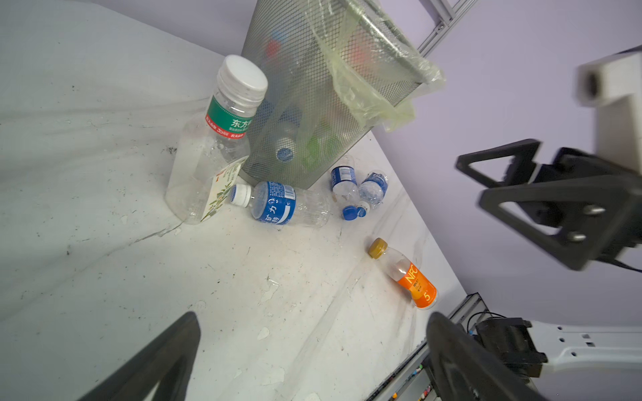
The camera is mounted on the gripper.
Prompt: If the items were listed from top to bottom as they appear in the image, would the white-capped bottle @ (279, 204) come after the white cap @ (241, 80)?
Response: Yes.

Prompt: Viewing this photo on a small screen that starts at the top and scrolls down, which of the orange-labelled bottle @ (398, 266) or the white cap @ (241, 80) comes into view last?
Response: The orange-labelled bottle.

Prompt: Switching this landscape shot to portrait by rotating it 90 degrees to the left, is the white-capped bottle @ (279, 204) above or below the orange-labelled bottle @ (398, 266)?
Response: Below.

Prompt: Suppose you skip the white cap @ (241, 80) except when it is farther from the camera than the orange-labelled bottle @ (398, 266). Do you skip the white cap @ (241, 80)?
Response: Yes.

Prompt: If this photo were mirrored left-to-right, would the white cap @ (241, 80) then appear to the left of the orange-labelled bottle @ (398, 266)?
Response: No.

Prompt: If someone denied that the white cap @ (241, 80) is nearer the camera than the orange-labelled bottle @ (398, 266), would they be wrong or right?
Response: Wrong.

